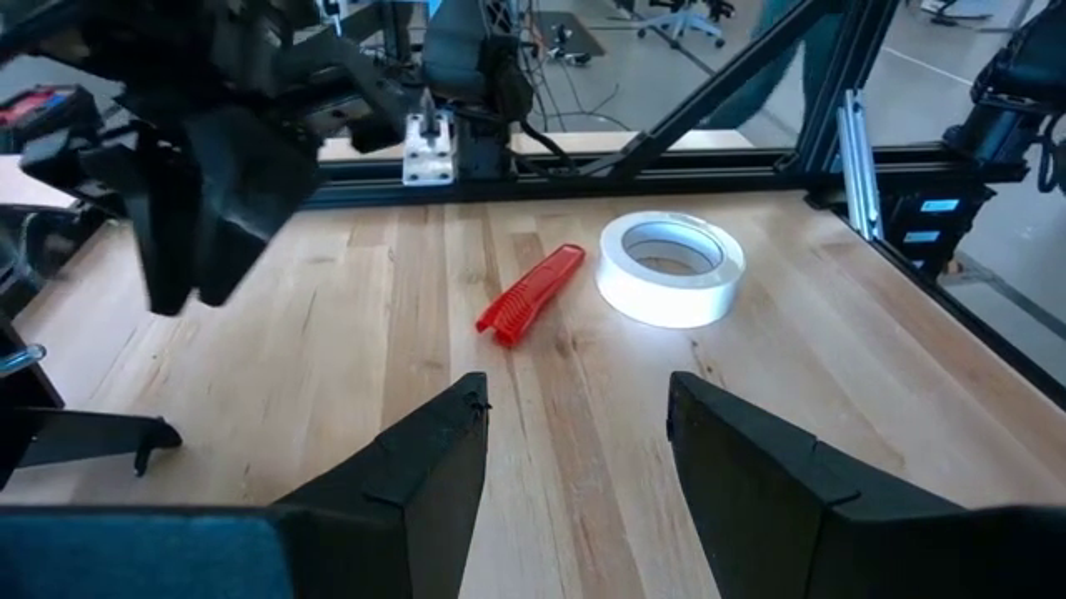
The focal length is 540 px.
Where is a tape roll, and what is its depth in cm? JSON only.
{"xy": [668, 300], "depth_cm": 39.9}
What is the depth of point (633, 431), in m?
0.33
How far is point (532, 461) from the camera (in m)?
0.32
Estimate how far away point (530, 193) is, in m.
0.56
